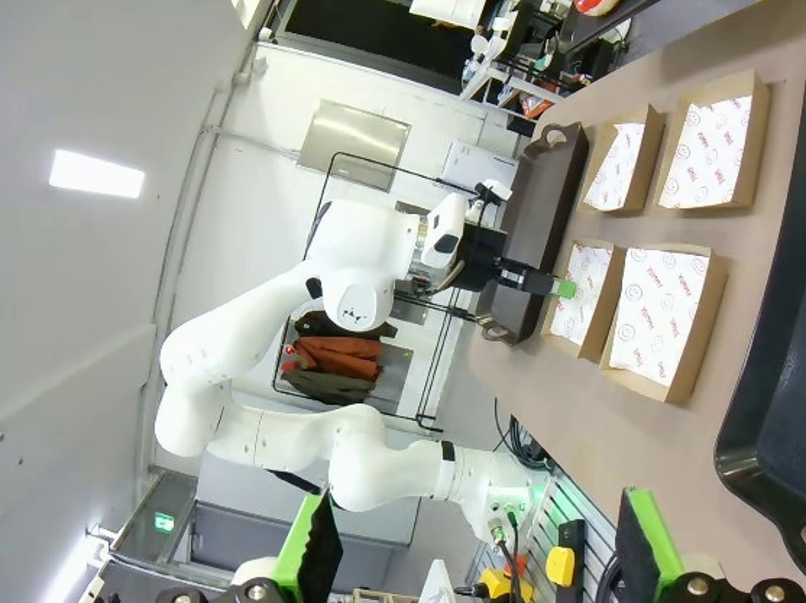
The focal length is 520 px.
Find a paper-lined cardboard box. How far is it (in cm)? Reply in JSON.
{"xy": [576, 323], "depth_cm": 67.2}
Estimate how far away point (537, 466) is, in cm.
99.1
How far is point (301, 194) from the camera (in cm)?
390.9
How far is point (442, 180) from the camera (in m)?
4.126
